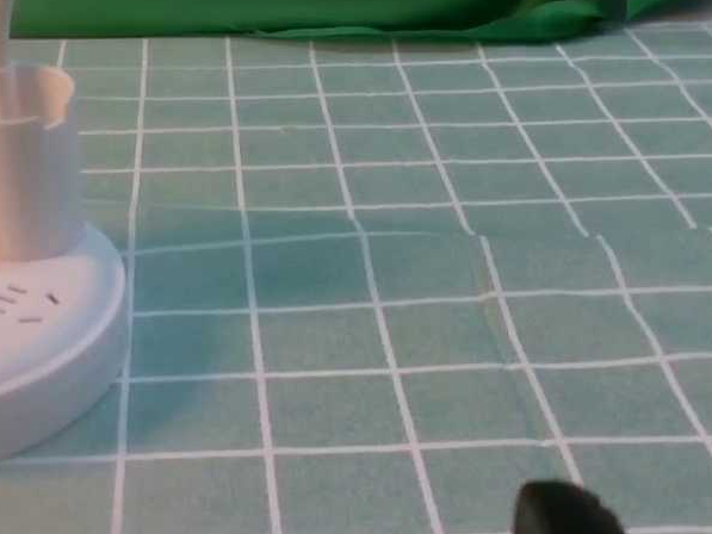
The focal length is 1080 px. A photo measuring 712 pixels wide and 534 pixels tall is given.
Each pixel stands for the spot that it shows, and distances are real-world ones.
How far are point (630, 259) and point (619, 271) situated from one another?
0.011 m

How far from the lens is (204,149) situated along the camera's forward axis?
20.57 inches

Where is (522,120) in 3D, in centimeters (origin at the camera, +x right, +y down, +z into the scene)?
(8.5, -7.5, 56.7)

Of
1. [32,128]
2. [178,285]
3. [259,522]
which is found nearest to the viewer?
[259,522]

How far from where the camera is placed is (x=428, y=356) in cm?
40.1

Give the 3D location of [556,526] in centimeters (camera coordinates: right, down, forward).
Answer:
(1.9, 2.5, 10.9)

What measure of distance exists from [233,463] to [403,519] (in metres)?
0.057

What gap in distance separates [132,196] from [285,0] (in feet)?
0.677

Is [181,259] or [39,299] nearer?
[39,299]

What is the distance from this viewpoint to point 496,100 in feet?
1.926

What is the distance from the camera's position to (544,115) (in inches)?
22.59

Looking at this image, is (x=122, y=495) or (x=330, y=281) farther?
(x=330, y=281)

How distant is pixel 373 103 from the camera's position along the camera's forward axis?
1.889 ft

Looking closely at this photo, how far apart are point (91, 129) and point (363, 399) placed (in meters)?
0.235

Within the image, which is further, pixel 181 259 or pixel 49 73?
pixel 181 259

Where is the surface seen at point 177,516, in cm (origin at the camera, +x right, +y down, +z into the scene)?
(-5.5, 7.7, 32.6)

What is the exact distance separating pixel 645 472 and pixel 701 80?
324 mm

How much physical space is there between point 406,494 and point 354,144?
232 mm

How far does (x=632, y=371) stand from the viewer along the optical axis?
0.403 m

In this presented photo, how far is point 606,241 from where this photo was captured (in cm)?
47.4

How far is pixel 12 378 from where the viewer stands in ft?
1.091

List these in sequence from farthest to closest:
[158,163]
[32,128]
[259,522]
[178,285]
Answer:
[158,163]
[178,285]
[32,128]
[259,522]

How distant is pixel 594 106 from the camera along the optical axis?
1.919ft
